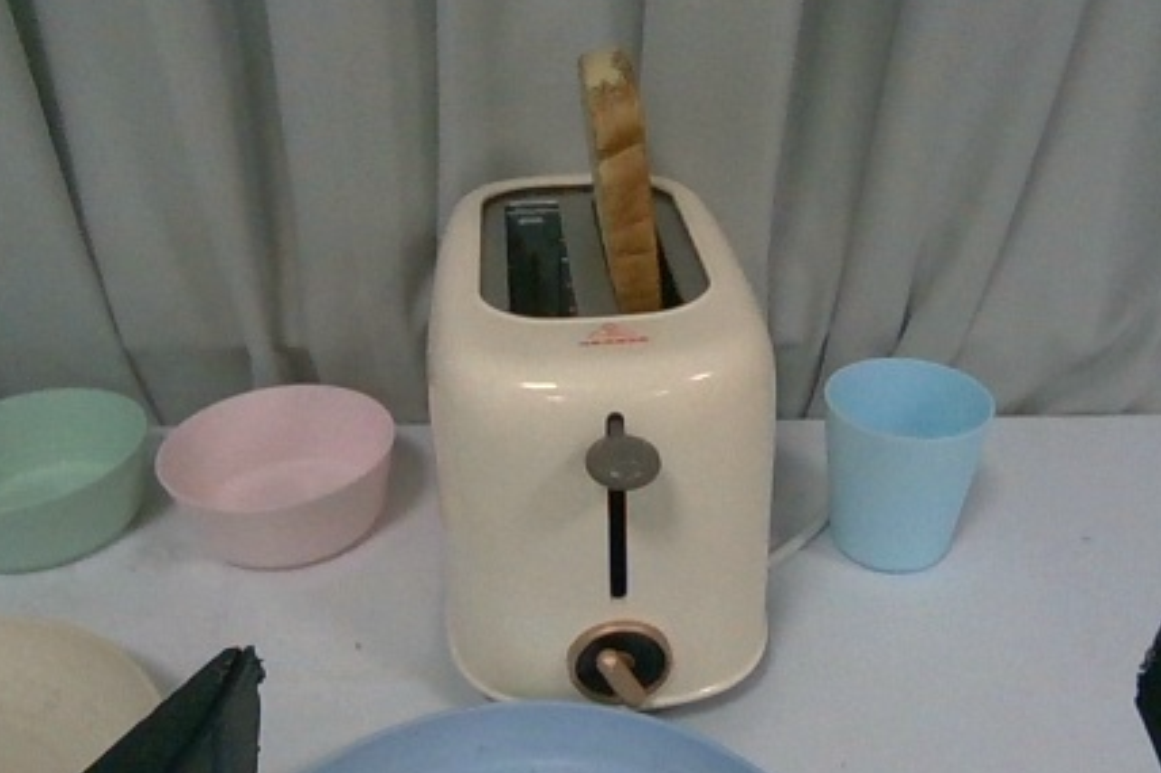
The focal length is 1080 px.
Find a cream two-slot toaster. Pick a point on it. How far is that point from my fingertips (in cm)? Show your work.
Where the fingertips would meet: at (655, 654), depth ~ 10.0 cm
Cream two-slot toaster: at (603, 438), depth ~ 36.3 cm
Ahead = object depth - fingertip depth = 36.3 - 10.0 = 26.3 cm
Right of the fingertips ~ 0.3 cm
Down from the fingertips ~ -1.4 cm
Distance = sqrt(ahead**2 + right**2 + down**2) = sqrt(26.3**2 + 0.3**2 + (-1.4)**2) = 26.3 cm
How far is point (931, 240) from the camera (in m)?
0.571
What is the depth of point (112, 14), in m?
0.508
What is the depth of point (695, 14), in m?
0.492
